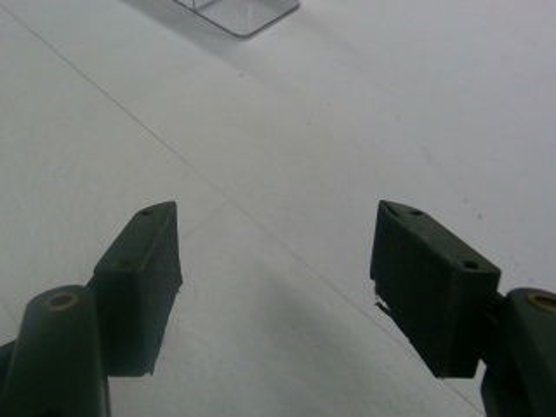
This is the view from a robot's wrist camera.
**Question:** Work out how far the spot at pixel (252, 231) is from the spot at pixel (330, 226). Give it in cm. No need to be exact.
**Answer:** Around 3cm.

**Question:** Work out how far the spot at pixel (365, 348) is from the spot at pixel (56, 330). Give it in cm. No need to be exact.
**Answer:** Around 11cm.

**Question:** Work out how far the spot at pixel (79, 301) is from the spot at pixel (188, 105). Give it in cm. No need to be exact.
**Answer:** Around 15cm.

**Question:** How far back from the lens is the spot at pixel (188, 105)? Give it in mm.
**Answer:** Around 195mm.

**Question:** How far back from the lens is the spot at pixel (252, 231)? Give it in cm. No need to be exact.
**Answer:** Around 16cm.

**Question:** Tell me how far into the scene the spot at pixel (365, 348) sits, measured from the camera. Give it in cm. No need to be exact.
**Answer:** Around 14cm.

